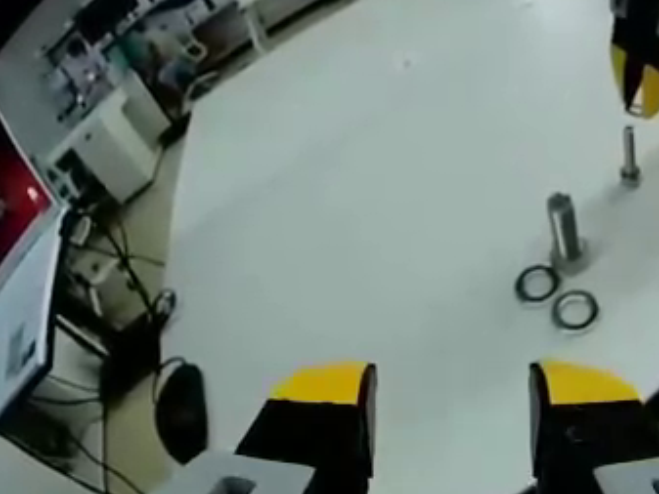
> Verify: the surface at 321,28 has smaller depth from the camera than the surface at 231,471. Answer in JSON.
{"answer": false}
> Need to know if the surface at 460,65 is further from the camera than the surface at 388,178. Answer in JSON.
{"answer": true}
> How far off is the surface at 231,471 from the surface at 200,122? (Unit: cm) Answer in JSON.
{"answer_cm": 106.0}
